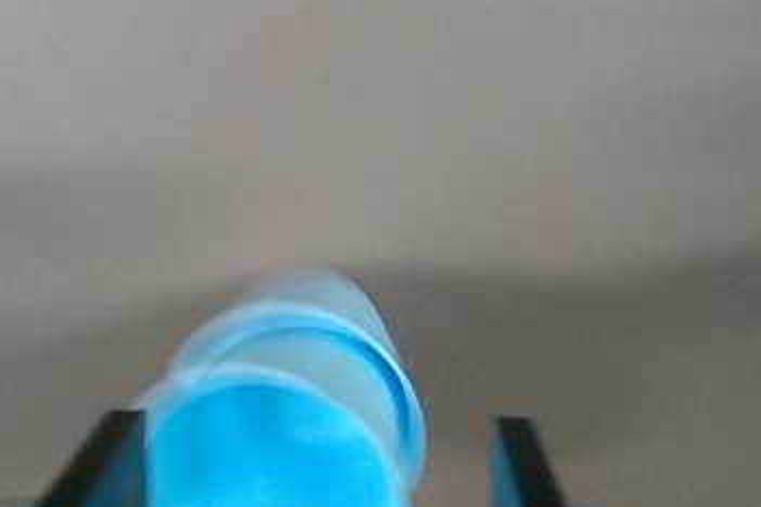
Query: Is the arm lined up on the blue cup seen at (282, 479), give or take 1 cm?
Result: No.
Query: How far does the blue cup seen at (282, 479) lie from the point of view of this shot? Answer in a sentence.
Result: It's 20.8 cm away.
